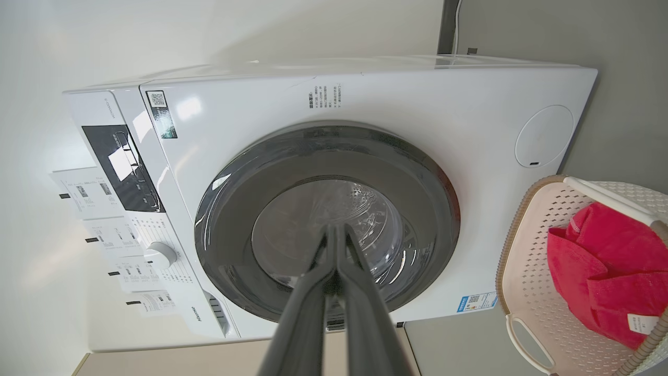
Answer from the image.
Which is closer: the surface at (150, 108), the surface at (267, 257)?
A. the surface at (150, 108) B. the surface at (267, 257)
A.
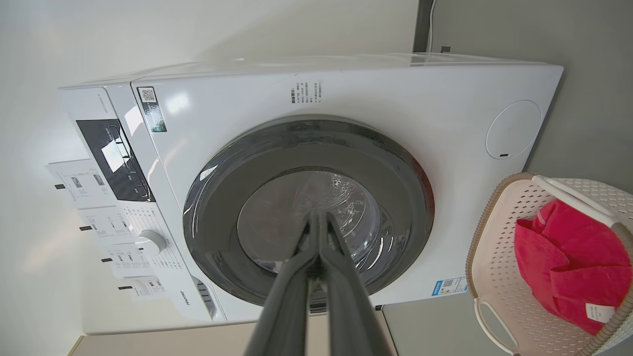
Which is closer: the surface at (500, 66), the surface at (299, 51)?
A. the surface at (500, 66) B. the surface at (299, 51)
A.
